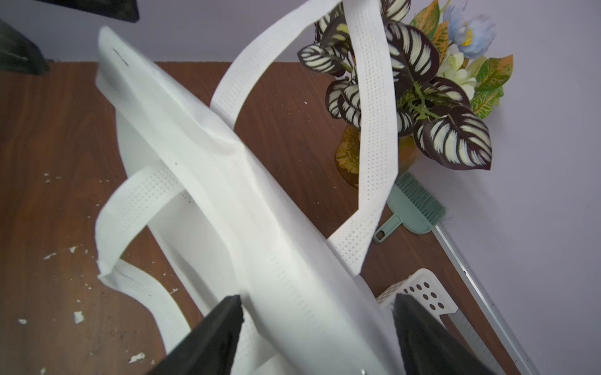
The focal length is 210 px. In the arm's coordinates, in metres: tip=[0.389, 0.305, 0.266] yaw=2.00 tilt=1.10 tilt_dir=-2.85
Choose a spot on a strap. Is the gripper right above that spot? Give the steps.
Strap: at (226, 100)
Where the gripper would land: (262, 336)
Error right in the image ≈ -0.059 m
Error up in the image ≈ 0.097 m
Image right, in the arm's axes = (cos(yaw), sin(yaw)) = (cos(2.00), sin(2.00)) = (-0.416, 0.909)
Image up, in the arm's axes = (-sin(yaw), cos(yaw)) = (-0.909, -0.416)
Move = error right × image right + error up × image up = -0.059 × (-0.416, 0.909) + 0.097 × (-0.909, -0.416) = (-0.064, -0.094) m
New position = tip + move = (0.389, 0.305) + (-0.064, -0.094) = (0.325, 0.211) m
Length of the move = √((-0.064)² + (-0.094)²) = 0.114 m
Lined up (within 0.02 m)? 0.114 ≥ 0.02, so no
